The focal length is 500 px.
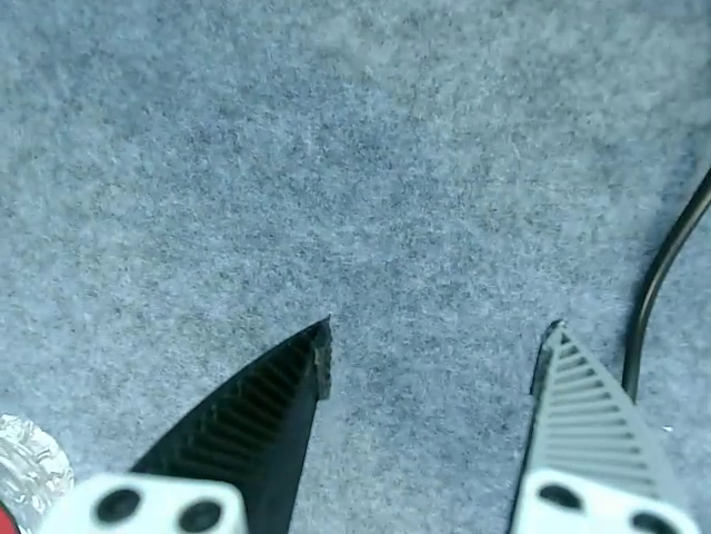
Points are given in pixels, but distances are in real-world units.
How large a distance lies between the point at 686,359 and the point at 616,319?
0.027 metres

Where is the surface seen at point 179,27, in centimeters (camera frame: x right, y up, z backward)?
(-6.2, 8.6, -17.8)

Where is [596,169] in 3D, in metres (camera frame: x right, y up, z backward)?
(0.079, 0.033, -0.165)

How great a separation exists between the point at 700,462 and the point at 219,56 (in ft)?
0.743

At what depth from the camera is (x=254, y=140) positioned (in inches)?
7.07

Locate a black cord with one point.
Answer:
(660, 265)

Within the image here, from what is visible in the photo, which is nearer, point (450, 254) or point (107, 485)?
point (107, 485)

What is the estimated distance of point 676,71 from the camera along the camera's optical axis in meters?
0.154

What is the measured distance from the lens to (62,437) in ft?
0.781

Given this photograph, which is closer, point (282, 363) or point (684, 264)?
point (282, 363)

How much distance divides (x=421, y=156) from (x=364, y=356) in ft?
0.256

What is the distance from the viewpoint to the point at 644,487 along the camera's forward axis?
77mm

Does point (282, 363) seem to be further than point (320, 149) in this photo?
No

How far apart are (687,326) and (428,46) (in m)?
0.128

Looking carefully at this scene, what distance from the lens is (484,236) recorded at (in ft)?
0.581

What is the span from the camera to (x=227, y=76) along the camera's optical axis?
17.7 cm

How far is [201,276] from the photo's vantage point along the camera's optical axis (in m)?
0.199

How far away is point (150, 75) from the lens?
0.599 ft
